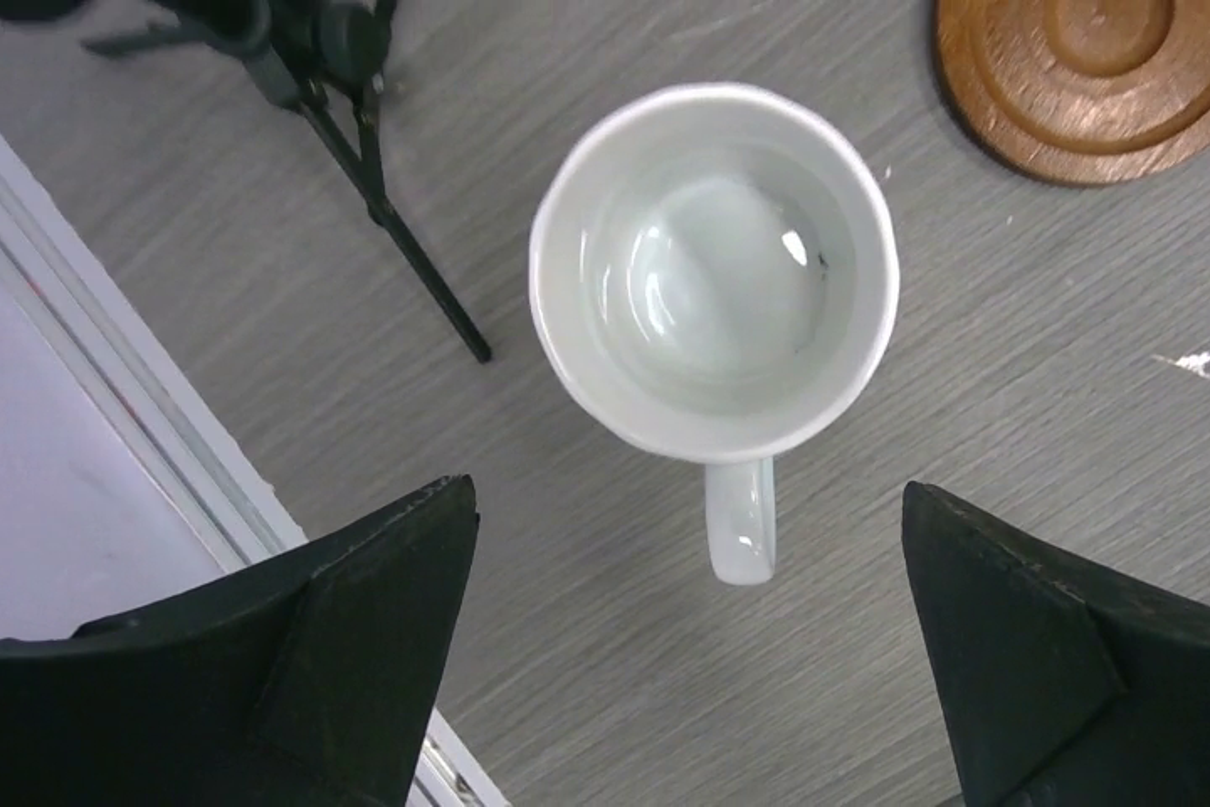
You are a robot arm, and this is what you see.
Measured point to point, the coaster at column 1098, row 84 and the white cup at column 736, row 327 are 6 inches apart.
Width-wise, the white cup comes in at 3 inches.
